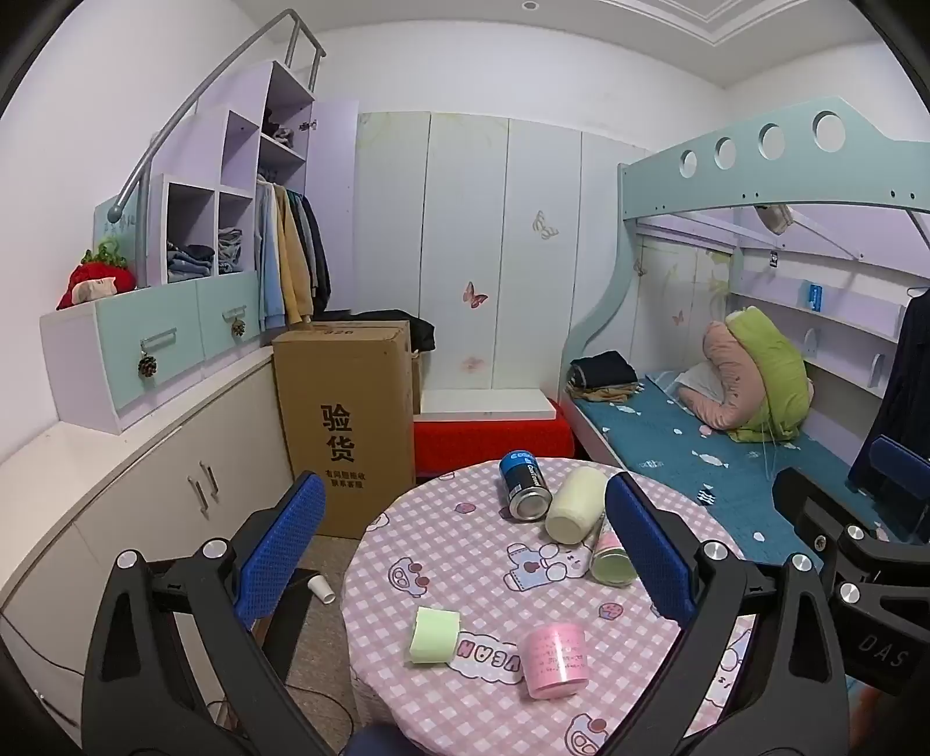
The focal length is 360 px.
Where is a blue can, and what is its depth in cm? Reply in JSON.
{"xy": [525, 483], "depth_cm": 49.3}
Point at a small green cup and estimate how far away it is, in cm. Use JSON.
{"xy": [435, 634], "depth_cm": 26.4}
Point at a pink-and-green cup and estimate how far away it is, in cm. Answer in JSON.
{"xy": [611, 553], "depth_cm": 35.9}
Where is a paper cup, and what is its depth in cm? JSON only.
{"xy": [321, 588], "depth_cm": 102.8}
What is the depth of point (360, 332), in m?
1.171
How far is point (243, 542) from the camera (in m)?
0.071
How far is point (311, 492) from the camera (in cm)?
10.3
